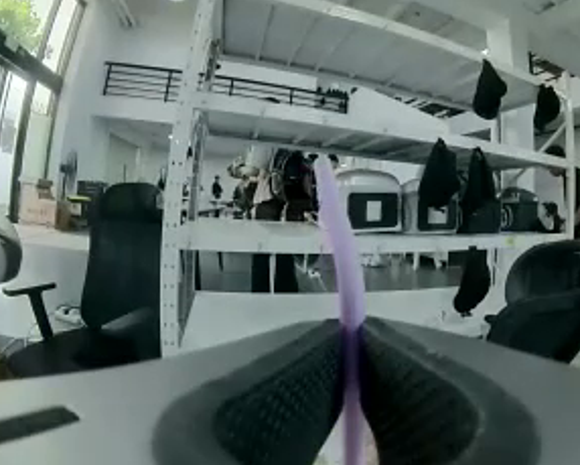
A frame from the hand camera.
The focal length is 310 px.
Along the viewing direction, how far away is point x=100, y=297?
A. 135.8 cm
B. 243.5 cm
A
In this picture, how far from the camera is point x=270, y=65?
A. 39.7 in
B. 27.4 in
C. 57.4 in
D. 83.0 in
C
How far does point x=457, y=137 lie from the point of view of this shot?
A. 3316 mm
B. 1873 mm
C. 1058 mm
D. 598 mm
C
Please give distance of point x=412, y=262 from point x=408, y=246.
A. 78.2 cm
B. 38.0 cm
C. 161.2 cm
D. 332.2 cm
D
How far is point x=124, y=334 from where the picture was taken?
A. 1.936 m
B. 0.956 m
B
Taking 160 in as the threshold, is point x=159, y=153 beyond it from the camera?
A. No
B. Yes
B
